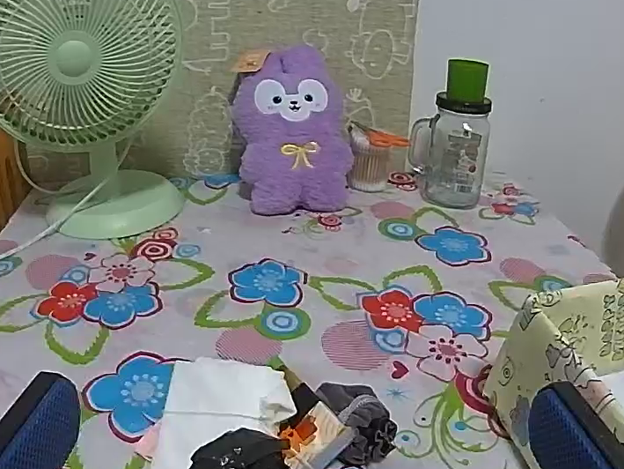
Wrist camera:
Find the true width of the purple plush toy.
Answer: Approximately 12.3 cm
Of the green desk fan and the purple plush toy, which sits deeper in the scene?
Answer: The purple plush toy
